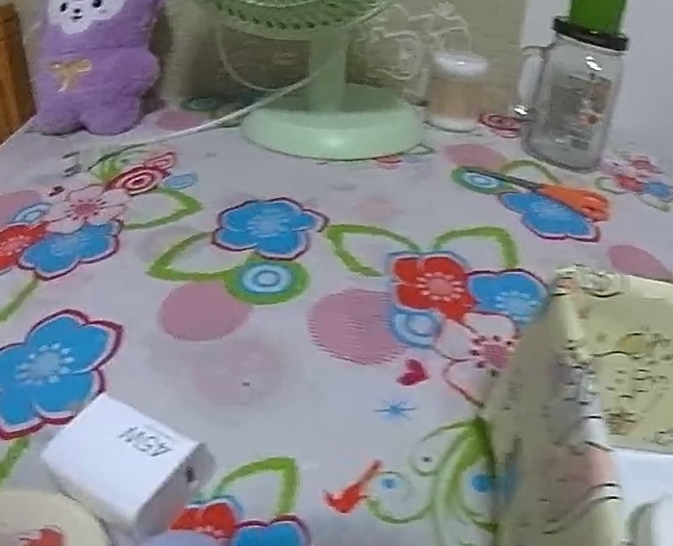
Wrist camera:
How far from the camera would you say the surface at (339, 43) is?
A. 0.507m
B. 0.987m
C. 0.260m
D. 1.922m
A. 0.507m
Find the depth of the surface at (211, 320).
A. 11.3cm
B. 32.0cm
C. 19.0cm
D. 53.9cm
B. 32.0cm
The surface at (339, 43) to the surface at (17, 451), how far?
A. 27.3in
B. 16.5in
B. 16.5in
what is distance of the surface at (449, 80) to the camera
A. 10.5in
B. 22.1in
B. 22.1in
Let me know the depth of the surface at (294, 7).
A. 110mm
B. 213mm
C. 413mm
C. 413mm
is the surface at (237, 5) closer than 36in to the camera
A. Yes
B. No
A. Yes
